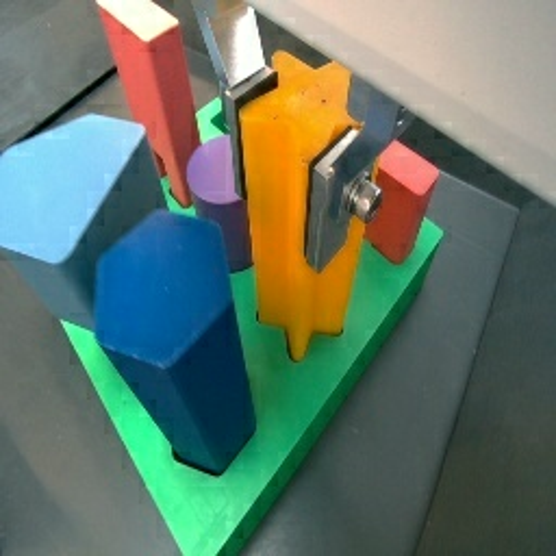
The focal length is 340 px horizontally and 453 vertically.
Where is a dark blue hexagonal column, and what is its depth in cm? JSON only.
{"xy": [187, 337], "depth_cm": 10.4}
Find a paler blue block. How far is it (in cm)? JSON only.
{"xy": [77, 185], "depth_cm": 14.1}
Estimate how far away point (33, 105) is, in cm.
40.7
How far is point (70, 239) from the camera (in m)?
0.128
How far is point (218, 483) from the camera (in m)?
0.178
